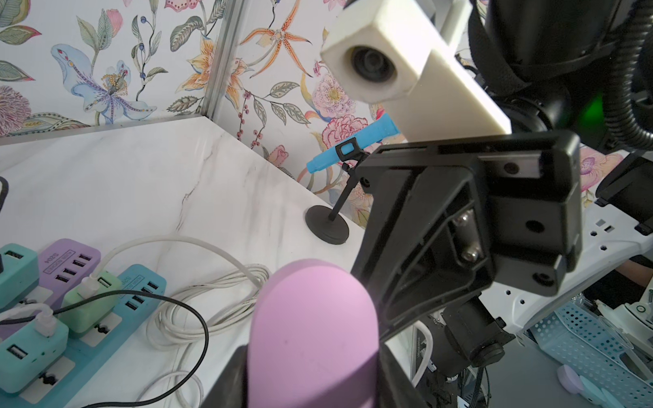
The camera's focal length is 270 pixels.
Prompt: Is it the point at [571, 37] or the lilac headset case located at [312, 349] that's closer to the camera? Reply in plain English.
Response: The lilac headset case located at [312, 349] is nearer the lens.

Prompt: How far into the scene is the point at [430, 249], counting from the camera? Reply in plain English.
Response: I'd estimate 136 mm.

Prompt: What depth does the camera see the point at [537, 73] at? Reply in plain English.
Response: Roughly 142 mm.

Prompt: Determine whether the point at [349, 387] is located at a distance greater than 150 mm from the camera.
Response: no

Prompt: does the camera sit more than 39 mm from the point at [340, 279]
Response: yes

Prompt: Quick sanity check: the point at [562, 325] more than 400 mm out from the camera?
Response: yes

Prompt: What distance is there between the point at [571, 37] and the lilac headset case located at [312, 349]? Reply in plain English.
Response: About 166 mm apart.

Prompt: How far from the camera would you say the point at [411, 280] is? Reply in plain English.
Response: Its depth is about 131 mm.

